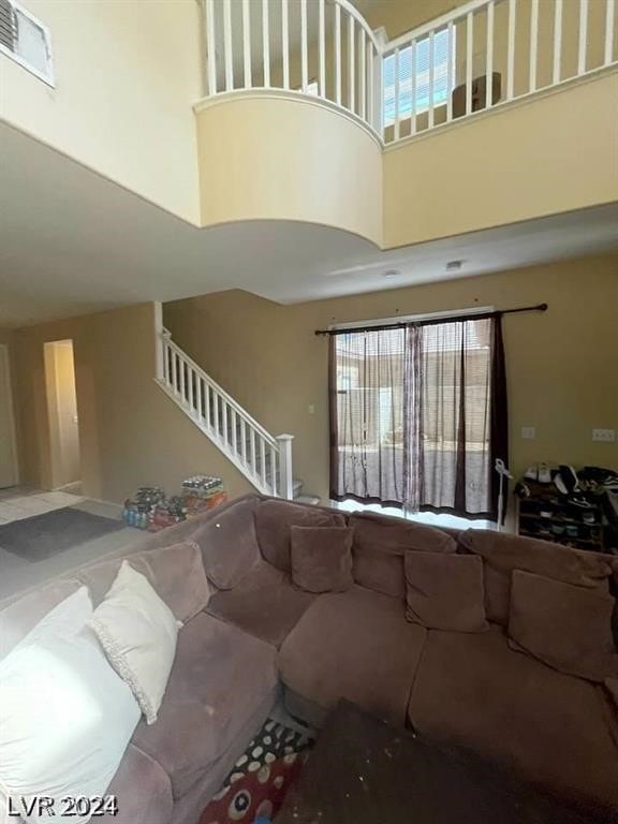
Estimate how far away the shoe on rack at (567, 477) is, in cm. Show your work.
Edges: (560, 465), (574, 493)
True size: about 26.4 cm
Apparent size = sqrt((574 - 560)^2 + (493 - 465)^2) = 31 px
Focal length: about 350 px
Depth = focal length * true size / apparent size = 350 * 26.4 / 31 = 298.1 cm
